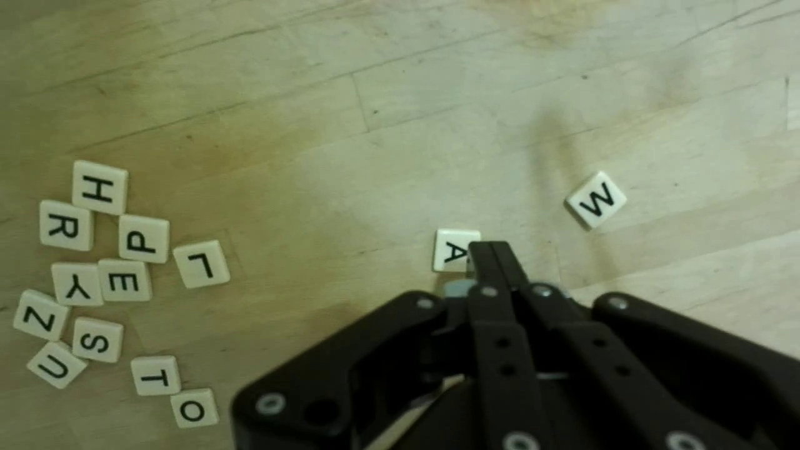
**Question:** Wider than 0.8 centimetres? I mean the white tile located at <98, 180>. (yes/no)
**Answer:** Yes

**Question:** From this vantage point, how far off is the separate tile located at <65, 219>? No need to be exact. Spell it out.
**Answer:** Eighteen centimetres

